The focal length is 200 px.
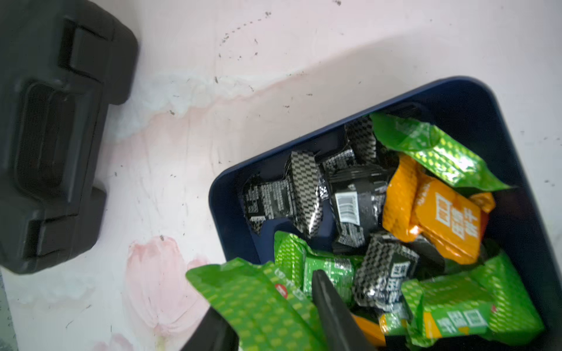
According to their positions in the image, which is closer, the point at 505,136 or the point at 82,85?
the point at 505,136

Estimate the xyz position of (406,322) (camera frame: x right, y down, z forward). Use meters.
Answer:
(0.100, 0.109, 0.151)

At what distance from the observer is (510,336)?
0.134 m

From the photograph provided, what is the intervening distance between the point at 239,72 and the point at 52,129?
0.588ft

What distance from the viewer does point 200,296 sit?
0.700 feet

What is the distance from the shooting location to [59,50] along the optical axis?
0.149 meters

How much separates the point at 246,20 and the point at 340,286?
23.9 cm

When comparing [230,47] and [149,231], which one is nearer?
[230,47]

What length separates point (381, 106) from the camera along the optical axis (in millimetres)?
118

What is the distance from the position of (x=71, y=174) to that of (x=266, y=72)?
20.1 cm

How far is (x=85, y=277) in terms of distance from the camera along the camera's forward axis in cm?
23.9

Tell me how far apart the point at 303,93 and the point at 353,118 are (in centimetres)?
7.5

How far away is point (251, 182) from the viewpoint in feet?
0.565

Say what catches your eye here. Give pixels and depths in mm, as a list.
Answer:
- green packet (243,291): 76 mm

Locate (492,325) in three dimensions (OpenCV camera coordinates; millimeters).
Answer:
(148, 99, 135)

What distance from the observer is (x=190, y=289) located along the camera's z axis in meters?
0.215

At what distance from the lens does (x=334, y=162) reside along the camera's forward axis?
0.498 feet

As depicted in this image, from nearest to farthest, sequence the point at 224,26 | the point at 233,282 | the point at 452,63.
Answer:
1. the point at 233,282
2. the point at 452,63
3. the point at 224,26
